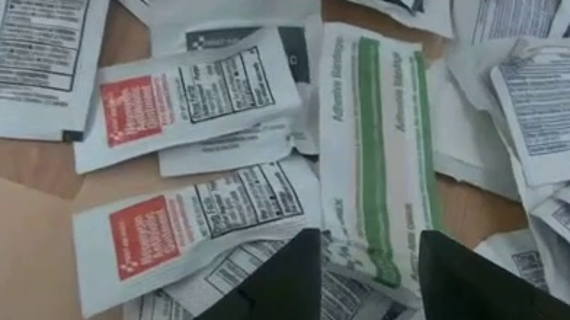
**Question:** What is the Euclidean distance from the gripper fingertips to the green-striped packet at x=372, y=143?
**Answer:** 4.0 cm

